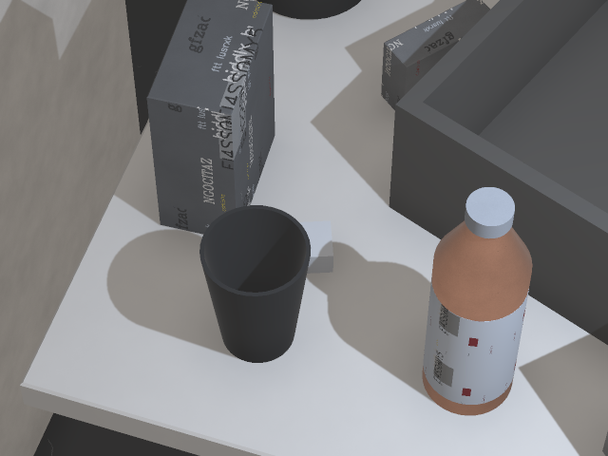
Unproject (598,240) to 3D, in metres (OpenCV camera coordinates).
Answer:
(0.196, 0.009, 1.252)

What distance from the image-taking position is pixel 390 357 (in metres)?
1.324

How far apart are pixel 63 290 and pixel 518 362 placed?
2.455 feet

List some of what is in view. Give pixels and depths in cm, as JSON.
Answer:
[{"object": "cup", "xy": [256, 265], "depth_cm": 131.7}]

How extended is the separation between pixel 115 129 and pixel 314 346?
2.337ft

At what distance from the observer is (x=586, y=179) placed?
55.60 inches

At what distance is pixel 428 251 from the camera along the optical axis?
4.518 feet

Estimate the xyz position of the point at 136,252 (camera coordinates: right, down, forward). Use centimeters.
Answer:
(-12.3, 1.8, 137.7)

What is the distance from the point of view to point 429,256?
1.374 meters

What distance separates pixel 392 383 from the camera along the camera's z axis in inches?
51.64

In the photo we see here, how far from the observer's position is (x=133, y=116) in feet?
6.680

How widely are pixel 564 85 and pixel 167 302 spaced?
14.23 inches

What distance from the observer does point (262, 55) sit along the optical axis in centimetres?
132.4

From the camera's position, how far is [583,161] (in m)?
1.422

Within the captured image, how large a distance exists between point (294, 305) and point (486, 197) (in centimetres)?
18.0

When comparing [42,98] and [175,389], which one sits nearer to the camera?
[175,389]

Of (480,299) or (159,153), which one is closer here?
(480,299)

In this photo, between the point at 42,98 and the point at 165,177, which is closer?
the point at 165,177
